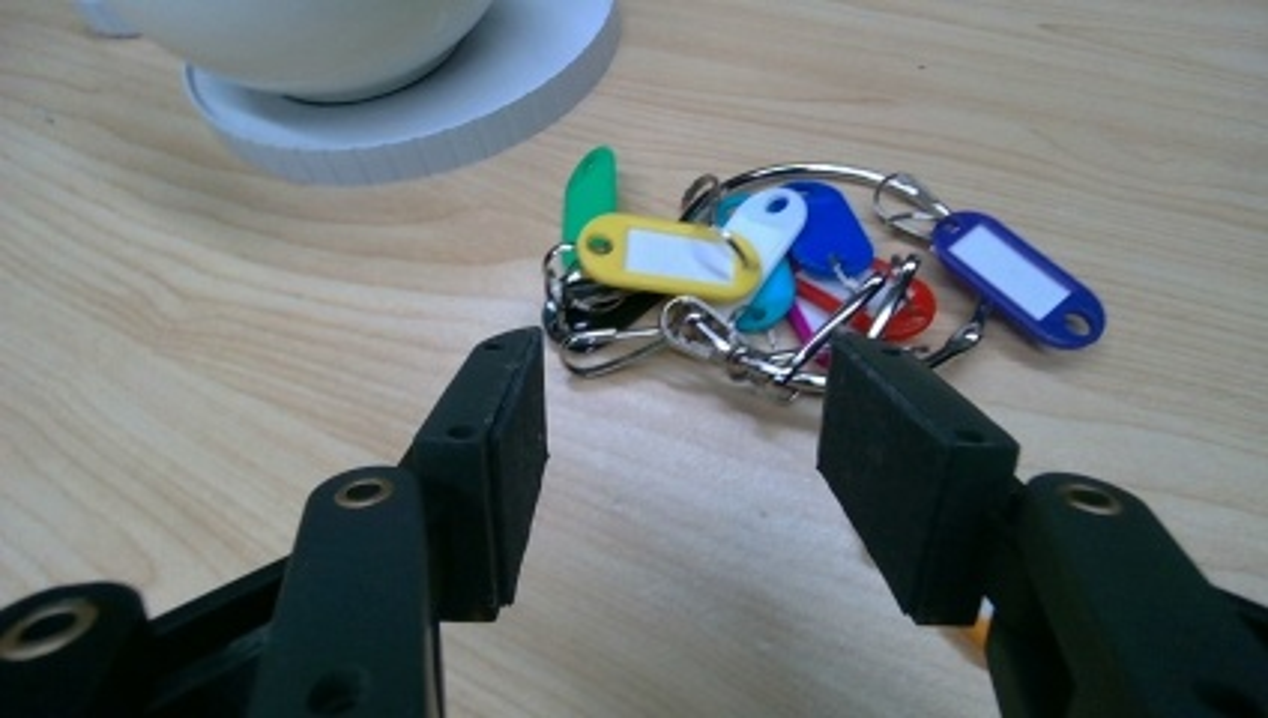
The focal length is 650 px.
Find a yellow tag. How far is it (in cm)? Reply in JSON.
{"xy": [641, 252], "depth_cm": 16.6}
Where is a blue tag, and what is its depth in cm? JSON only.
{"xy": [1018, 279], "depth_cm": 16.5}
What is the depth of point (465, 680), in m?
0.135
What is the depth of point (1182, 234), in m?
0.183
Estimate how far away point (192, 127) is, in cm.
24.6
